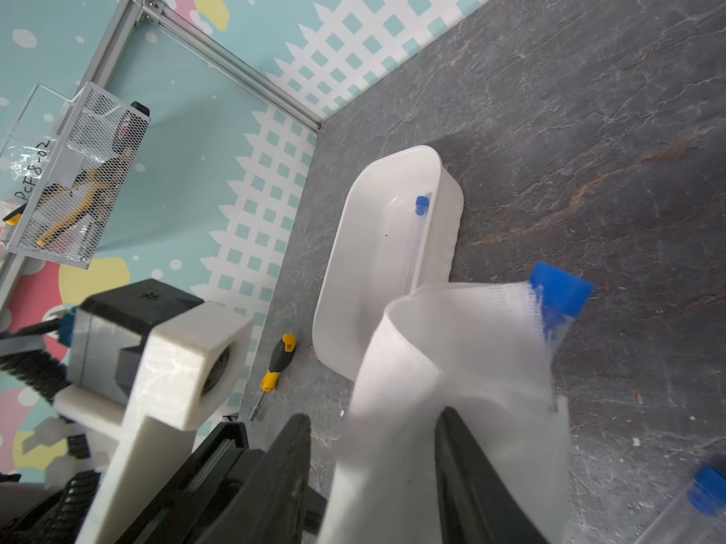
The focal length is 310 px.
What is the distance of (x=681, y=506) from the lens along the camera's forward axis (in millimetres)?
171

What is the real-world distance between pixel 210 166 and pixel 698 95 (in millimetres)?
773

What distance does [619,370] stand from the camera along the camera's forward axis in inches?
8.13

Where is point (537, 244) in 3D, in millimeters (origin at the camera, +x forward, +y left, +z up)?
(273, -158, 24)

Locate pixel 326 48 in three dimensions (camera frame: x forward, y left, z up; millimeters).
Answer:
(613, 74, 428)

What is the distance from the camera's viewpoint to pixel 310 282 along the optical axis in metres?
0.59

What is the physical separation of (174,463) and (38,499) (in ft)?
0.22

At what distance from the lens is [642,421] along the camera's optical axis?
0.19m

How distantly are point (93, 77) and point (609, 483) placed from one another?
2.862 feet

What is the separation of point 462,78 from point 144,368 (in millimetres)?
466

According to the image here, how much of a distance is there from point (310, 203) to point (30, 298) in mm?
511

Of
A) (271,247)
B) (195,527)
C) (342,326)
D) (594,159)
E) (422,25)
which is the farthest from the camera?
(271,247)

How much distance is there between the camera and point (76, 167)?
0.45 metres

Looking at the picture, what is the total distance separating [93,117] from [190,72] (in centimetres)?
28.0

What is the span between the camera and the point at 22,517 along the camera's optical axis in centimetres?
13.5

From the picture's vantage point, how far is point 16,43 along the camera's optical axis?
51.4 centimetres

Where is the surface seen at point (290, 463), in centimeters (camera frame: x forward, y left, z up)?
(7.3, 1.7, -4.2)

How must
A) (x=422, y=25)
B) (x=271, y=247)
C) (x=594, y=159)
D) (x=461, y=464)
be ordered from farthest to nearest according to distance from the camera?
(x=271, y=247) → (x=422, y=25) → (x=594, y=159) → (x=461, y=464)

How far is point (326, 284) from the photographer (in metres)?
0.41

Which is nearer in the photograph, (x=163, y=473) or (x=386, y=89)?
(x=163, y=473)

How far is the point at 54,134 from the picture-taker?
0.50m

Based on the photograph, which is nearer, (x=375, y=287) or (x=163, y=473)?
(x=163, y=473)

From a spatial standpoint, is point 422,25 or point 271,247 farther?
point 271,247
